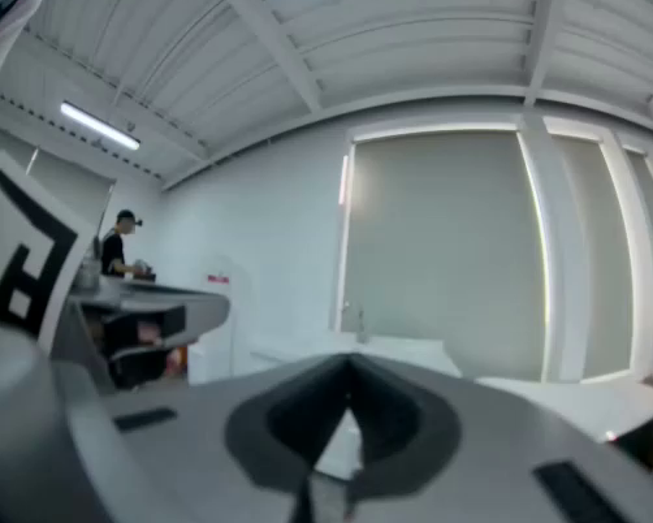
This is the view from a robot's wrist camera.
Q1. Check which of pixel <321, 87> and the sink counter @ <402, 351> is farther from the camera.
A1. Pixel <321, 87>

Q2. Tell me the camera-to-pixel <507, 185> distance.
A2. 1.04 m

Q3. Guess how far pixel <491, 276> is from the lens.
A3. 1.03 m

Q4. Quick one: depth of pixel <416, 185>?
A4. 1.38 m

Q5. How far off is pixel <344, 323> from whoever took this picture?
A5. 1.45 m

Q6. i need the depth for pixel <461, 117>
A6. 1.18 m

